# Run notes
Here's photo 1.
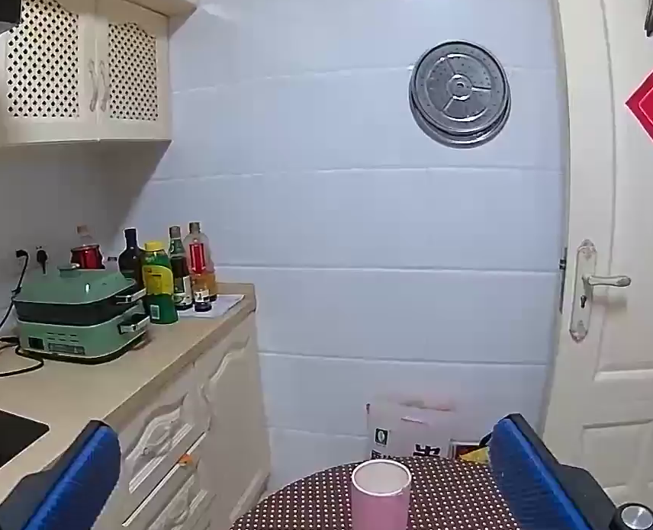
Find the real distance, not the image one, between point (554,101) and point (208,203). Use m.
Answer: 1.09 meters.
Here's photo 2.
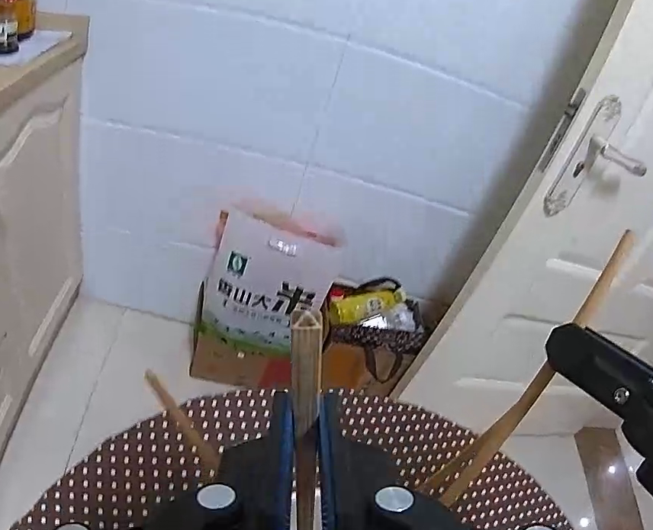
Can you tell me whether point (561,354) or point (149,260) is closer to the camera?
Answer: Point (561,354).
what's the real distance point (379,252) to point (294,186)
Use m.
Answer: 0.27 meters.
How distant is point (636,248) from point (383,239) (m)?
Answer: 0.60 meters.
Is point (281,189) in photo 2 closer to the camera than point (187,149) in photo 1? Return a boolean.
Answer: True
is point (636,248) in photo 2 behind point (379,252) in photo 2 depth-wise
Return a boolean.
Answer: False
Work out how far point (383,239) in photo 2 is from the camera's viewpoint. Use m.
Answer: 1.13 meters.
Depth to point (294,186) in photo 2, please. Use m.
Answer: 1.04 meters.
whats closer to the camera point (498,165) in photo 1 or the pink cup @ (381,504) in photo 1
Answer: The pink cup @ (381,504) in photo 1.
